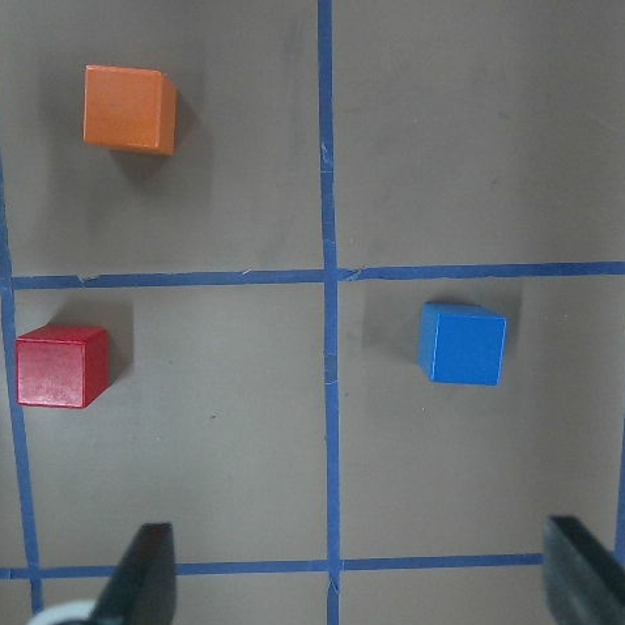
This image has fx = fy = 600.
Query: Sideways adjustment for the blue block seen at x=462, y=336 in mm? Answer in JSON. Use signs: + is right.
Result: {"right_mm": 93}
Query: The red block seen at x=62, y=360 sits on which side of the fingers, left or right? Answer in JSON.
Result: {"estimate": "left"}
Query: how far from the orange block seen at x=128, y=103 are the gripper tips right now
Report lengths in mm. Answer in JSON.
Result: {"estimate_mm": 329}
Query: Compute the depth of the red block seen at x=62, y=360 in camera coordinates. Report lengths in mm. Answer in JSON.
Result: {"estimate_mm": 418}
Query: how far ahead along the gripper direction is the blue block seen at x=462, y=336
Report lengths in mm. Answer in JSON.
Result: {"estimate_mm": 265}
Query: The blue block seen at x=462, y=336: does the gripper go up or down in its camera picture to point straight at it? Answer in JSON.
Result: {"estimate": "up"}
